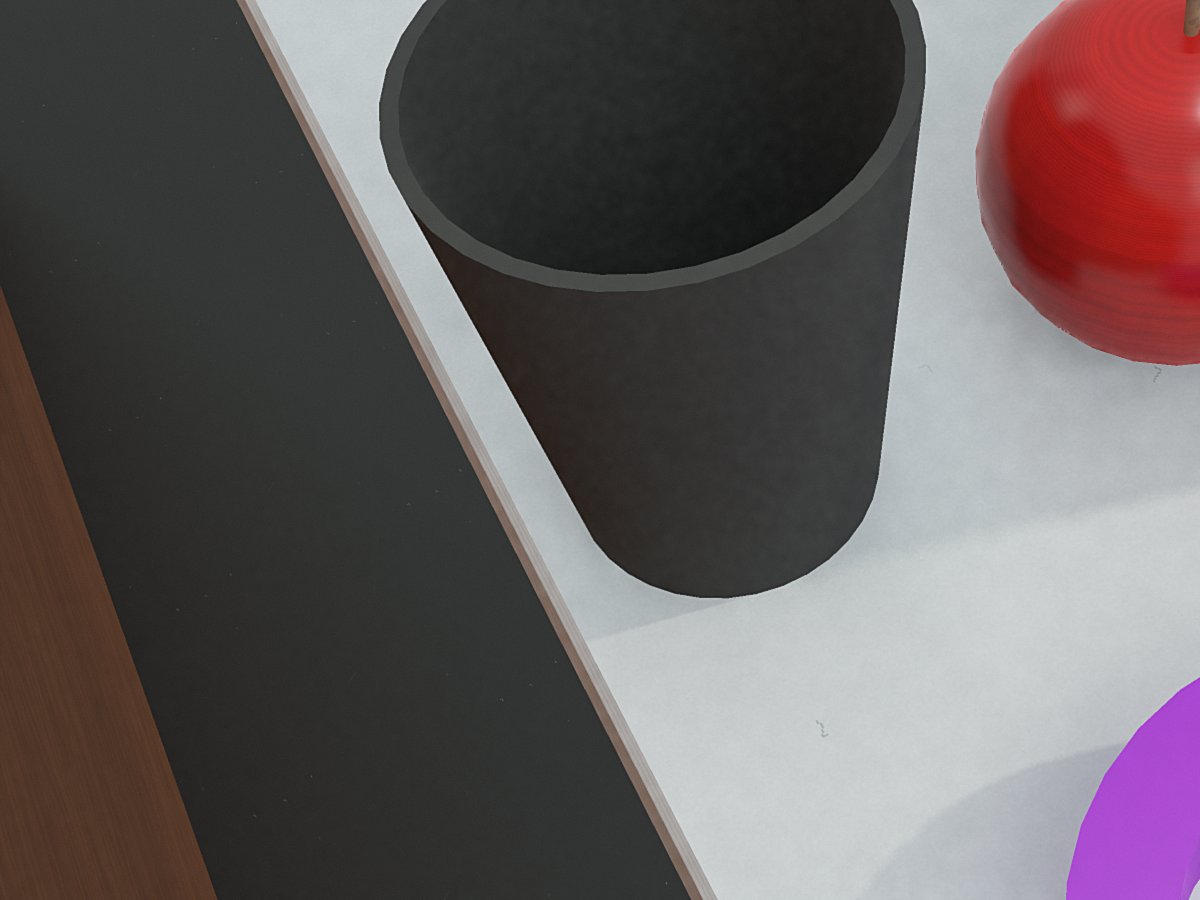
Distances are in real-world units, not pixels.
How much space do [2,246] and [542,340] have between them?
4.783 ft

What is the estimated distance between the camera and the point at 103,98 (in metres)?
1.766

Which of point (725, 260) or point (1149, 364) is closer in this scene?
point (725, 260)

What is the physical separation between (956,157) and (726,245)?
0.225 ft

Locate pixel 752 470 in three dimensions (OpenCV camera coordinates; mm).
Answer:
(24, 3, 343)

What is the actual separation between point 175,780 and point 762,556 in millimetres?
1081

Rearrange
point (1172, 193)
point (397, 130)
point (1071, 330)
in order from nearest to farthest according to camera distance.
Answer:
point (397, 130), point (1172, 193), point (1071, 330)

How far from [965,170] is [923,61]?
12.6 centimetres

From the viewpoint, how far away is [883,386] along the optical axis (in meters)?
0.357

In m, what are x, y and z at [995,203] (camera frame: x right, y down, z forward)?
(0.069, -0.043, 0.374)

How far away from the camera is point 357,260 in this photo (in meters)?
1.620

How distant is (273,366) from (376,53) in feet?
3.650

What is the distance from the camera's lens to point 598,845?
1315 millimetres

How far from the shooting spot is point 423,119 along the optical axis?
1.085 feet

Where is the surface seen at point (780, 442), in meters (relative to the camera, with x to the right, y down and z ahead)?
(0.028, -0.001, 0.338)

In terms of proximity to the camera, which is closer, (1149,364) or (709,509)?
(709,509)

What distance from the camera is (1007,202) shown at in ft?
1.212

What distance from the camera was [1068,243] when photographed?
36.0 cm

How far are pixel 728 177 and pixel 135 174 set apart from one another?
1.399 meters

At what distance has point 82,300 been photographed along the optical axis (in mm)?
1641

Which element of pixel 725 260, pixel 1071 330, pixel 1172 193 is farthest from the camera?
pixel 1071 330

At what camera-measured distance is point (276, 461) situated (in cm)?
152.3
